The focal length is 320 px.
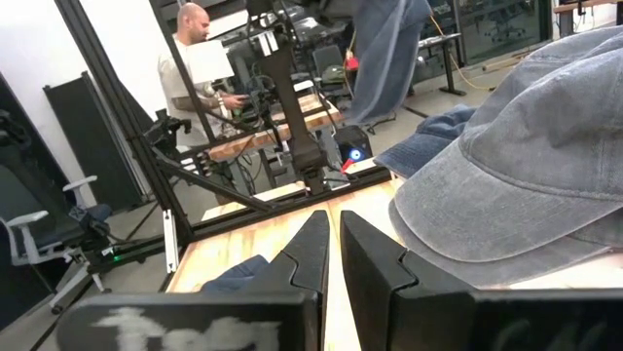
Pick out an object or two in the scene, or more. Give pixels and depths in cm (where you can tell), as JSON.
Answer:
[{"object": "person", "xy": [172, 78]}, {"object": "grey hat", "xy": [527, 167], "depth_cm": 22.1}]

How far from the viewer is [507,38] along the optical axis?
13.944ft

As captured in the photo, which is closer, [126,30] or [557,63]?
[557,63]

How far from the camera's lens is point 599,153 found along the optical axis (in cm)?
20.0

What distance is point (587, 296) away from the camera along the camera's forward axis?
34 mm

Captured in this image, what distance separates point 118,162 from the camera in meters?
3.587

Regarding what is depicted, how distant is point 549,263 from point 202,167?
181.7 centimetres

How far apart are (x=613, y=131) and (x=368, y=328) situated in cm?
21.7

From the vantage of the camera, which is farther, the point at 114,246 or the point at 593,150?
the point at 114,246

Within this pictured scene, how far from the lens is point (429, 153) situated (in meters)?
0.320

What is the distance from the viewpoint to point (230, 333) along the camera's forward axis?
0.109 feet

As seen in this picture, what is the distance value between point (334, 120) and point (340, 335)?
4.646 feet

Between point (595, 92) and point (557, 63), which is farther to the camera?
point (557, 63)

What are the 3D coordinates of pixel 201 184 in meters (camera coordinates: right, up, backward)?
(-0.269, -0.024, -0.778)

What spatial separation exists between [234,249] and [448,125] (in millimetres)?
556

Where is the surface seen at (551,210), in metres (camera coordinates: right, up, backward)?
(0.164, -0.024, -0.212)

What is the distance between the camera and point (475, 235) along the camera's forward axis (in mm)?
230

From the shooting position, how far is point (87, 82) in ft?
10.954
